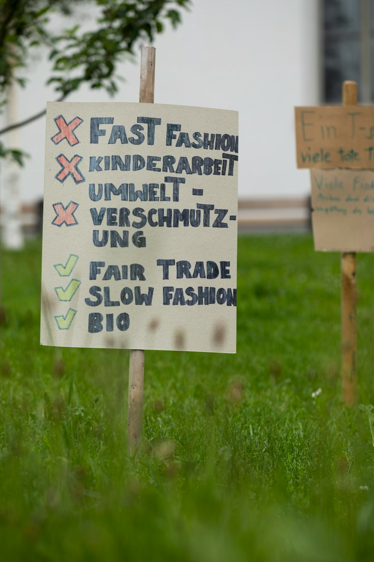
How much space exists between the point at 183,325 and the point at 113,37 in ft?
17.6

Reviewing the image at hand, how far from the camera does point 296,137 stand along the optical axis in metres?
6.61

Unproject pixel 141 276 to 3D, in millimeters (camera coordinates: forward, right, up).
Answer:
(4691, -154, 14)

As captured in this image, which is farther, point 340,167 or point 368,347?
point 368,347

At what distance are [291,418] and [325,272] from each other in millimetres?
8953

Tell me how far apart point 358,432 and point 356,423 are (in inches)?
7.1

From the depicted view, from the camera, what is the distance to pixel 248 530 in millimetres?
2513

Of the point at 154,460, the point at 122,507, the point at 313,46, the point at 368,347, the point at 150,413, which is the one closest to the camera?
the point at 122,507

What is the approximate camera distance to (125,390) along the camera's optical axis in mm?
6243

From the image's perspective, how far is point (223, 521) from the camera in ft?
9.15

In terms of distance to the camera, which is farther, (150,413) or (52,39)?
(52,39)

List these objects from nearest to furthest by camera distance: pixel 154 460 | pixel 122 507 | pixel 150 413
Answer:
pixel 122 507 → pixel 154 460 → pixel 150 413

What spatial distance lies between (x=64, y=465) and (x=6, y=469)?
395mm

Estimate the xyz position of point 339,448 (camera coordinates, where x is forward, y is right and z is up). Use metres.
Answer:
(4.56, 0.50, -0.55)

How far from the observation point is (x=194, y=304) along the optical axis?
4.75 meters

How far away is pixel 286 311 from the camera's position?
1163cm

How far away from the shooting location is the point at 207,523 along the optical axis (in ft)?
8.22

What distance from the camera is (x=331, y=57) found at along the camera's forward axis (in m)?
26.5

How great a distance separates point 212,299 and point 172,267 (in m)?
0.18

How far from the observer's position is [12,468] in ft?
10.5

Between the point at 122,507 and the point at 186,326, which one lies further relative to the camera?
the point at 186,326

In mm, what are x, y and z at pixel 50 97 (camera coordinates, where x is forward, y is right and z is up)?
(25973, -2548, 3413)

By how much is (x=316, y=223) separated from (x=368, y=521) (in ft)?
12.6
